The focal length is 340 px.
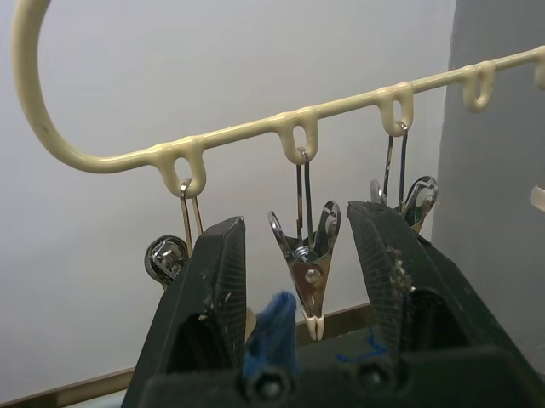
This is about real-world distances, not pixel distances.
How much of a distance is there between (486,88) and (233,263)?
0.19m

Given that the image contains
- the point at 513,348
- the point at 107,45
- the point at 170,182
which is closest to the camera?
the point at 513,348

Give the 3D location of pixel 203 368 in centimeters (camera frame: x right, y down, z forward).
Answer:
(-1.5, 3.4, 6.8)

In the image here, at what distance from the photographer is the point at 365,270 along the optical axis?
8.8cm

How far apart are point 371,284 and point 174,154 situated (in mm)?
97

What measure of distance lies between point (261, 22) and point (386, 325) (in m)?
0.64

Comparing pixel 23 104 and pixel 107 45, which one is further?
pixel 107 45

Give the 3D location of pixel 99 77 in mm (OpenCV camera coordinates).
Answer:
(-301, -211, 571)

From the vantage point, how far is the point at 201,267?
75mm

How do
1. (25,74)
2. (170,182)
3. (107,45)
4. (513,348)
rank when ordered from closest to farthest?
(513,348)
(25,74)
(170,182)
(107,45)

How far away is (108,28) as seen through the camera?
54.5 centimetres

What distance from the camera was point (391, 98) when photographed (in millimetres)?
173

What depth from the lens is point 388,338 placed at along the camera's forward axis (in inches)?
2.89

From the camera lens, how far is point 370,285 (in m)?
0.08

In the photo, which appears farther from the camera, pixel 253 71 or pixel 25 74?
pixel 253 71

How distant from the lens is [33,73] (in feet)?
0.28

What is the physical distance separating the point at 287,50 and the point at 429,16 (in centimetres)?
30.1

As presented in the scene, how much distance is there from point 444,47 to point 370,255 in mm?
768

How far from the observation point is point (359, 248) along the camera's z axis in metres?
0.09

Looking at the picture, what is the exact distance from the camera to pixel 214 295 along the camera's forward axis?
0.07m

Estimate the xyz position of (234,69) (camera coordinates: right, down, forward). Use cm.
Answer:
(-7.5, -24.2, 61.8)

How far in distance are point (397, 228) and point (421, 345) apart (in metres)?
0.03

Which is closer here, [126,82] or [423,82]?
[423,82]
